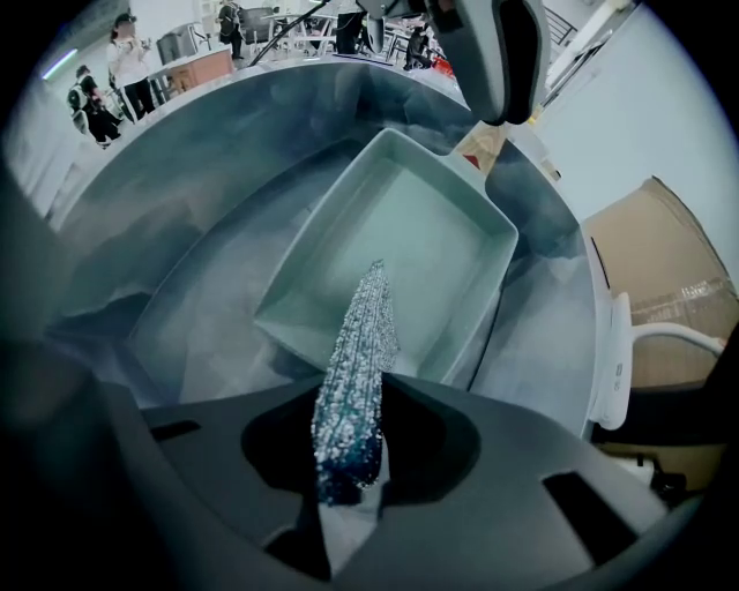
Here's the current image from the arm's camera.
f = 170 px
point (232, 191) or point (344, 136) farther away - Point (344, 136).
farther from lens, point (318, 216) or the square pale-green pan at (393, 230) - The square pale-green pan at (393, 230).
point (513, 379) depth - 129 mm.
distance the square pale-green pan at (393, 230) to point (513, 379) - 186 mm.
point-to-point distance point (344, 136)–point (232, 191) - 188 mm.
